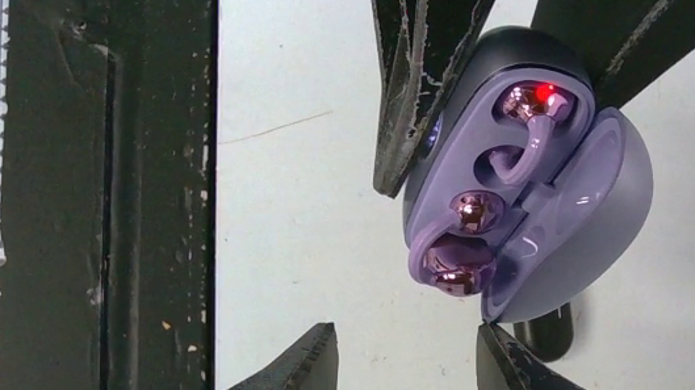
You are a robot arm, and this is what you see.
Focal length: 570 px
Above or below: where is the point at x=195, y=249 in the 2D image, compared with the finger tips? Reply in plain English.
In the 2D image, the point at x=195, y=249 is above the finger tips.
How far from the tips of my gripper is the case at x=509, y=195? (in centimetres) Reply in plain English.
I estimate 4.6 cm.
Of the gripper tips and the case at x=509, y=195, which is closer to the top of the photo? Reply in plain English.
The case at x=509, y=195 is nearer the top of the photo than the gripper tips.
